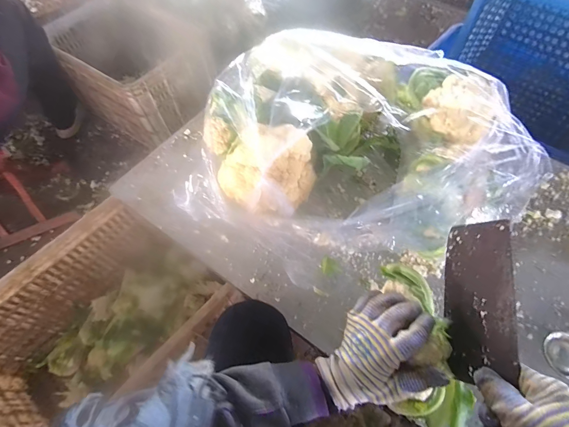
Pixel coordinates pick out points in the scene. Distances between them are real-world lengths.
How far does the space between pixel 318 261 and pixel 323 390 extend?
0.223 meters

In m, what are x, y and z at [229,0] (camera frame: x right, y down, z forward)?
(-0.210, -0.807, 1.181)

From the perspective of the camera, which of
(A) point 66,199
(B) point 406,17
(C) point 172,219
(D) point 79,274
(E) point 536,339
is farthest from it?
(B) point 406,17

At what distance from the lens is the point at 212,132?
0.574 metres

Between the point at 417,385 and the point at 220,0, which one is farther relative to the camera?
the point at 220,0

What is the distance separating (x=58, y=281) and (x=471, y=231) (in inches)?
30.56

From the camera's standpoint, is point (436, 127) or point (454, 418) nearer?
point (454, 418)

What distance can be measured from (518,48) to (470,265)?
2.712 ft

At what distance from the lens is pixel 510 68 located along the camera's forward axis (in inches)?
34.85

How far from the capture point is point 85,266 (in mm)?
717

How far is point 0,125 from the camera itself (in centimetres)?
75.8

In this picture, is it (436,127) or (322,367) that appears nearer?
(322,367)

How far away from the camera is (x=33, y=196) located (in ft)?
3.372

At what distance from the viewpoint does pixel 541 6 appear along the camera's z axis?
76.1cm

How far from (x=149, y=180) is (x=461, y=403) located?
64.8 cm

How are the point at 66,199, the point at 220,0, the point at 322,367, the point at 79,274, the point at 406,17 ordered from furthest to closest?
the point at 406,17 → the point at 220,0 → the point at 66,199 → the point at 79,274 → the point at 322,367

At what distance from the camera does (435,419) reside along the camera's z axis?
0.363m

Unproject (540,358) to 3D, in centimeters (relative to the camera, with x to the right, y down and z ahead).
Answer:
(37.8, 21.3, 45.9)

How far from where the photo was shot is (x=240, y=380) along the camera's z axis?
365 mm

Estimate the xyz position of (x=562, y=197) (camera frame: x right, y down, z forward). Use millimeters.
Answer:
(525, -30, 588)

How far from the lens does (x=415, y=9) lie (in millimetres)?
1467

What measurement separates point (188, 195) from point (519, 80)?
0.963m

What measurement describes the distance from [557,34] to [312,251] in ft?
2.764
